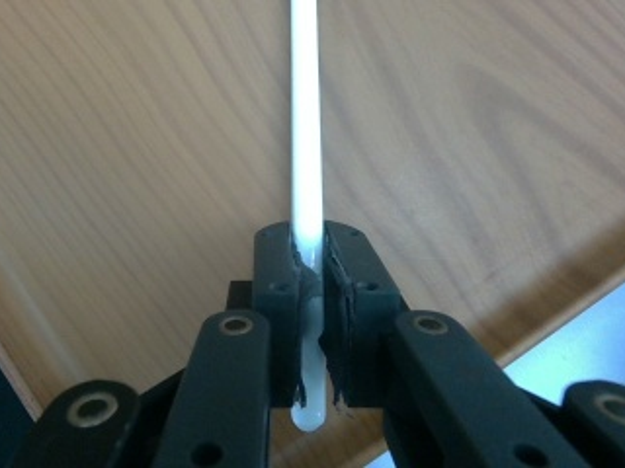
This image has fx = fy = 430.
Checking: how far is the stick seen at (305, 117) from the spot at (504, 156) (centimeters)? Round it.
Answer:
5 cm.
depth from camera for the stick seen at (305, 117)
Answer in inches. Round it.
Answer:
4 in.
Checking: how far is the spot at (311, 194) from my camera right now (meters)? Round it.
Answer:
0.10 m.
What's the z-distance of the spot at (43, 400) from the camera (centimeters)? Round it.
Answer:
10 cm.
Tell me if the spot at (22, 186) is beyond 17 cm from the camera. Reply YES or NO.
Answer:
NO.
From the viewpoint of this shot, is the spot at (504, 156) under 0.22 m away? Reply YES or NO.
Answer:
YES.
